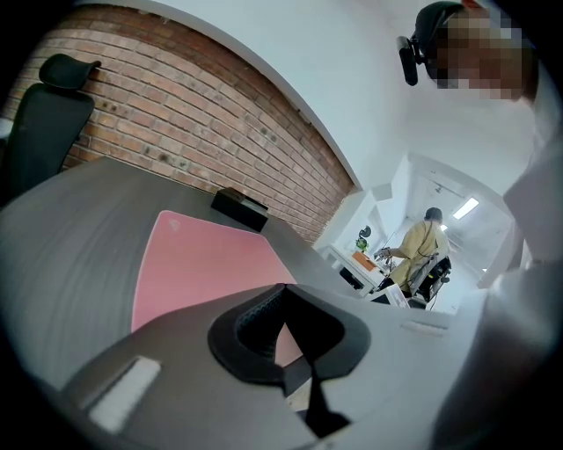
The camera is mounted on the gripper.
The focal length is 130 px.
Guess how far point 332,210 is from the lens. Answer in a sentence.
In this image, the depth of point 332,210 is roughly 55 in.
Determine whether point 208,235 or point 186,277 is closer to the camera. Answer in a sentence.
Comparing point 208,235 and point 186,277, the smaller distance from the camera belongs to point 186,277.
How far is point 281,117 from where the picture was taken? Answer in a sentence.
From where the picture was taken, point 281,117 is about 25 in away.
How far is point 186,277 from point 354,236? Answer in a sentence.
The straight-line distance between point 186,277 and point 354,236 is 73 in.
What's the z-distance of point 223,125 from the camera? Answer in a sentence.
The camera is separated from point 223,125 by 21 in.
Distance of point 281,117 relative to point 208,235? Tell me briefly.
Straight-line distance, point 208,235 to point 281,117: 29 in.
Point 351,235 is less than 36 in from camera, true? Return a boolean.
False
Compute the depth of point 354,236 in camera coordinates. Answer in a sentence.
Point 354,236 sits 65 in from the camera.
